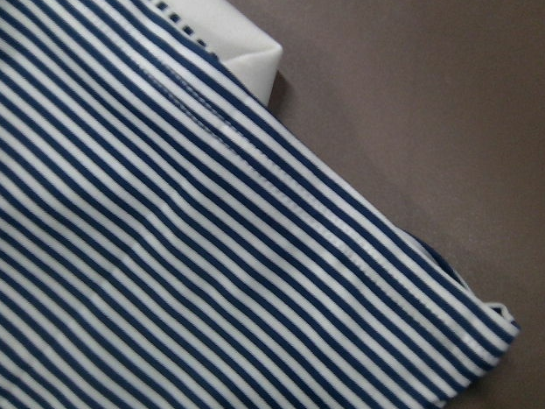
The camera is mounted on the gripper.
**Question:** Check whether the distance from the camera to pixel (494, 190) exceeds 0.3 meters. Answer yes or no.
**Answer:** No.

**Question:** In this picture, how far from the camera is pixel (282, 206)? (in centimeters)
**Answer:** 14.8 centimeters.

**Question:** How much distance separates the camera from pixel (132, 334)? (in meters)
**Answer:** 0.145 meters.

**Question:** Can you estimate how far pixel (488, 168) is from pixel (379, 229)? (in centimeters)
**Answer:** 5.4 centimeters.

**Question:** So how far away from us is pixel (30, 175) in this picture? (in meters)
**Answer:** 0.147 meters.

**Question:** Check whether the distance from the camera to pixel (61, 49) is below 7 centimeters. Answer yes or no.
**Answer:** No.

